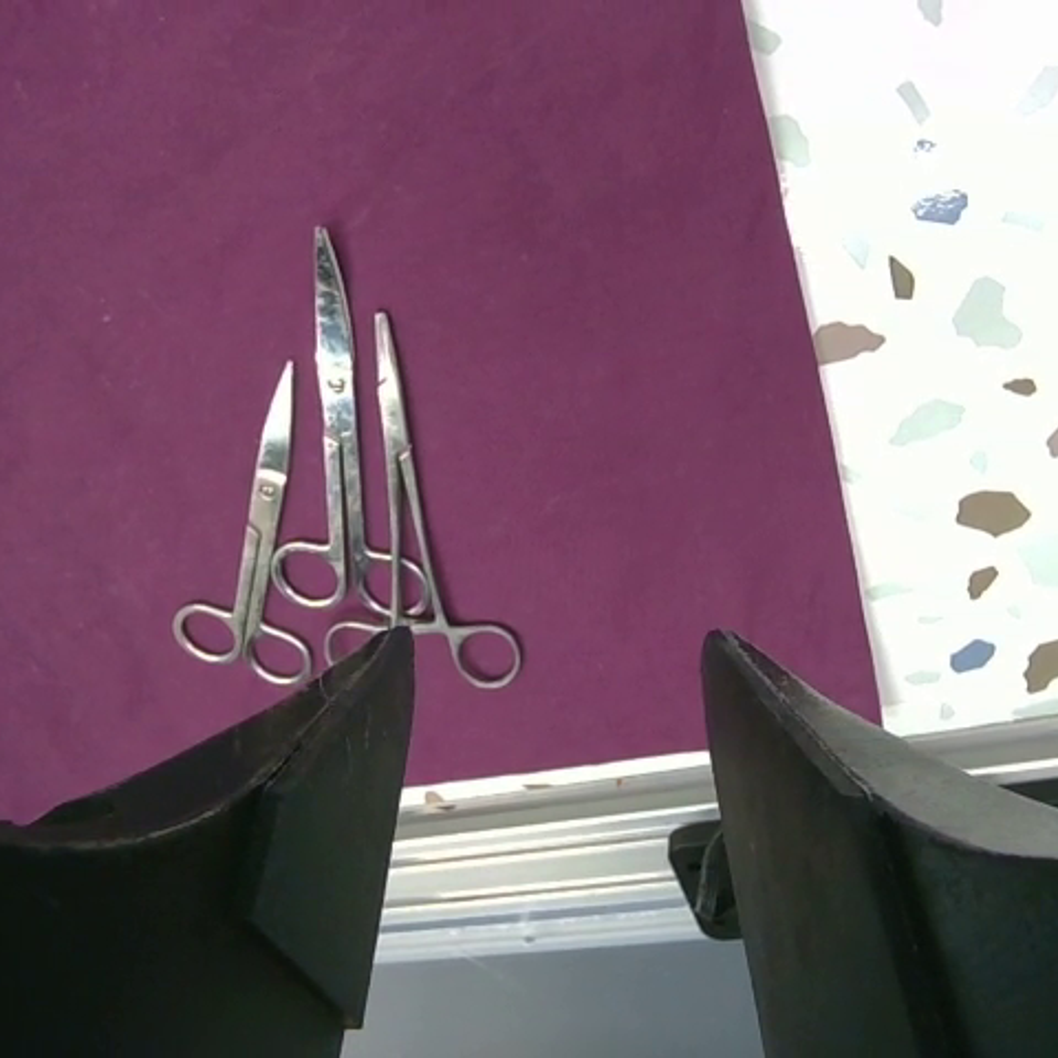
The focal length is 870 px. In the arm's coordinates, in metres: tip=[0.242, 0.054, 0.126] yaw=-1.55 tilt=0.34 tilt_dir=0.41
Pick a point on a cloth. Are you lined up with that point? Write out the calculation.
Cloth: pixel (89, 188)
Going straight down, the gripper lands at: (615, 384)
Error right in the picture ~ -0.143 m
Error up in the picture ~ 0.052 m
Picture right, in the arm's axes = (cos(yaw), sin(yaw)) = (cos(-1.55), sin(-1.55)) = (0.021, -1.000)
Picture up, in the arm's axes = (-sin(yaw), cos(yaw)) = (1.000, 0.021)
Move = error right * picture right + error up * picture up = -0.143 * (0.021, -1.000) + 0.052 * (1.000, 0.021) = (0.049, 0.144) m
New position = tip + move = (0.242, 0.054) + (0.049, 0.144) = (0.291, 0.198) m
Length of the move = sqrt(0.049**2 + 0.144**2) = 0.152 m
Lined up (within 0.02 m)? 0.152 >= 0.02, so no
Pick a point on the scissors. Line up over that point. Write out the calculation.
Scissors: pixel (245, 622)
Going straight down, the gripper lands at: (615, 384)
Error right in the picture ~ -0.133 m
Error up in the picture ~ -0.099 m
Picture right, in the arm's axes = (cos(yaw), sin(yaw)) = (cos(-1.55), sin(-1.55)) = (0.021, -1.000)
Picture up, in the arm's axes = (-sin(yaw), cos(yaw)) = (1.000, 0.021)
Move = error right * picture right + error up * picture up = -0.133 * (0.021, -1.000) + (-0.099) * (1.000, 0.021) = (-0.102, 0.131) m
New position = tip + move = (0.242, 0.054) + (-0.102, 0.131) = (0.140, 0.185) m
Length of the move = sqrt((-0.102)**2 + 0.131**2) = 0.166 m
Lined up to begin with (within 0.02 m)? 0.166 >= 0.02, so no
